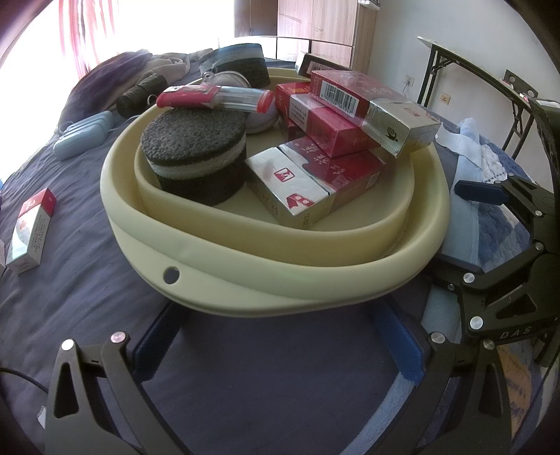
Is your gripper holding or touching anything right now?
I can't tell for certain; a cream basin is right by my black fingers, but a firm grip isn't clear.
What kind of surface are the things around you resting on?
They are resting on dark, wrinkled fabric, much like a bedsheet.
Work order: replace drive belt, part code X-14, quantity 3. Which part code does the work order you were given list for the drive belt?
Part code X-14.
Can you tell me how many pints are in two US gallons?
There are 16 US pints in two US gallons.
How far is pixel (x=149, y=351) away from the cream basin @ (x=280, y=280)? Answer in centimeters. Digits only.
6.3
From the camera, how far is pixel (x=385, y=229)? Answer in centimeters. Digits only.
9.6
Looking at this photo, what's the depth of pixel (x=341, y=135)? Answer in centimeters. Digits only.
11.8
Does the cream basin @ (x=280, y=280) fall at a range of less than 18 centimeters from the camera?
Yep.
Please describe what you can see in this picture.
A cream basin holding red and white boxes, a dark round sponge-like item and a red-capped clear tube is near black gripper parts, with dark fabric and assorted items around it.
